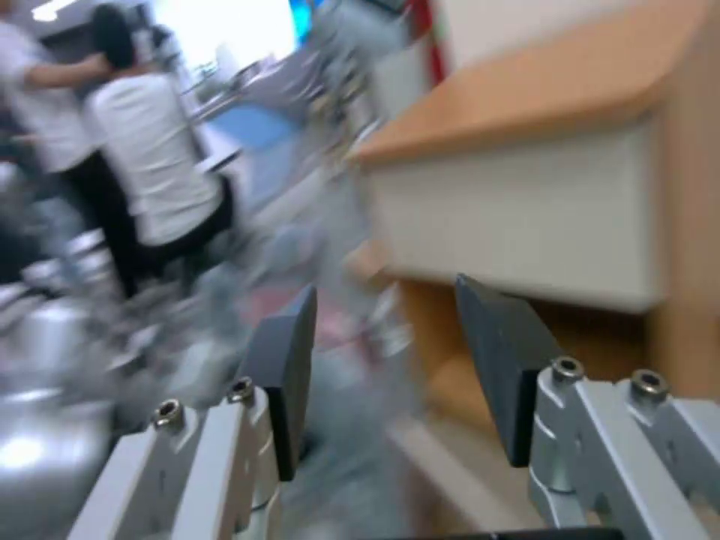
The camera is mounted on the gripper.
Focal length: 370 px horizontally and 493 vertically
[request] Determine the distance from the spot at pixel (315, 193) to the spot at pixel (578, 352).
1: 565cm 2: 340cm 3: 205cm 4: 938cm
[reply] 3: 205cm
[request] Checking: how far is the spot at pixel (493, 276) from my camera right now?
1: 48cm 2: 27cm
[reply] 1: 48cm
[request] Out of the spot at pixel (437, 354) and the spot at pixel (505, 211), which is closer in?
1: the spot at pixel (505, 211) 2: the spot at pixel (437, 354)
[reply] 1: the spot at pixel (505, 211)
[request] Give the depth of the spot at pixel (315, 193) relative to the camera.
1: 248cm 2: 56cm 3: 521cm 4: 118cm
[reply] 1: 248cm
